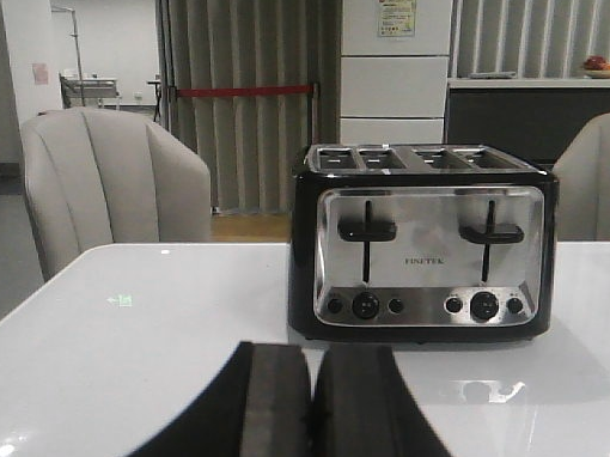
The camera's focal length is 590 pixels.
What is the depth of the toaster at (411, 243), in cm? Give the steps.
True size ≈ 25.2 cm
Edges: (291, 243), (554, 243)
Apparent size = 554 - 291 = 263 px
Distance = focal length × true size / apparent size = 590 × 25.2 / 263 = 56.5 cm
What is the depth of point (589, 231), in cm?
174.3
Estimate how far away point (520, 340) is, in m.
0.590
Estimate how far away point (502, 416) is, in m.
0.475
